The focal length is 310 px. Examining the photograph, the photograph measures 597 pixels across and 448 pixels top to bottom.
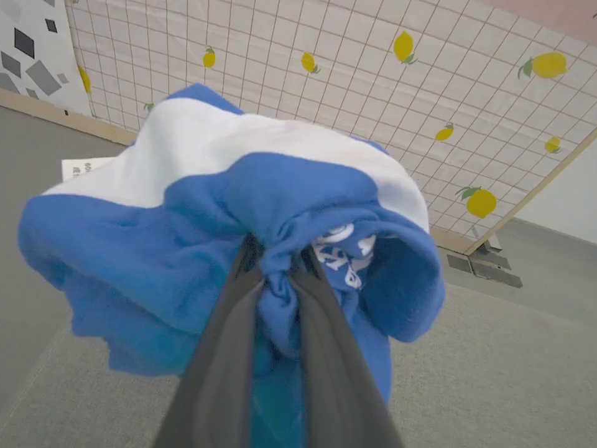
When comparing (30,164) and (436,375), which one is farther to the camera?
(30,164)

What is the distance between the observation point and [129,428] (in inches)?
8.99

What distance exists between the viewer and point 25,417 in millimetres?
218

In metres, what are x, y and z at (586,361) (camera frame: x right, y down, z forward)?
(0.358, 0.172, 0.402)

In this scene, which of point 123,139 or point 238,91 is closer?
point 238,91

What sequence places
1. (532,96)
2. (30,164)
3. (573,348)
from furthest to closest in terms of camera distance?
1. (30,164)
2. (532,96)
3. (573,348)

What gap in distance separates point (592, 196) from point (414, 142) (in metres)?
0.689

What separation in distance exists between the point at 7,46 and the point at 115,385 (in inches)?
40.28

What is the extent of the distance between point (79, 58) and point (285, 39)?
56.4 cm

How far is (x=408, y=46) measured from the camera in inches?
24.45

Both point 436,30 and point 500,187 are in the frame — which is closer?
point 436,30

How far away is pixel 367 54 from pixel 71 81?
2.622ft

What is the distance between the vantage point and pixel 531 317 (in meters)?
0.431

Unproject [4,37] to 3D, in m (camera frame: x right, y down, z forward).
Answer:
(-0.805, -0.512, 0.690)

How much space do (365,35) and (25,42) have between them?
2.899 feet

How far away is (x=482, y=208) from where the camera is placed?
880 mm

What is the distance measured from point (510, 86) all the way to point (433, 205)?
13.40 inches

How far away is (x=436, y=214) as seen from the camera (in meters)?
0.916

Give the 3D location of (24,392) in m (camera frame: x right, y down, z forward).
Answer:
(-0.232, 0.145, 0.228)

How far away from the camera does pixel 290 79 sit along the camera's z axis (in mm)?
695

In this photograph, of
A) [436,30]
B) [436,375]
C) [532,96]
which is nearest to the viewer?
[436,375]

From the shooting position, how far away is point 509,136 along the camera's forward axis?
72.6 centimetres

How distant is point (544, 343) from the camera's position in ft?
1.321
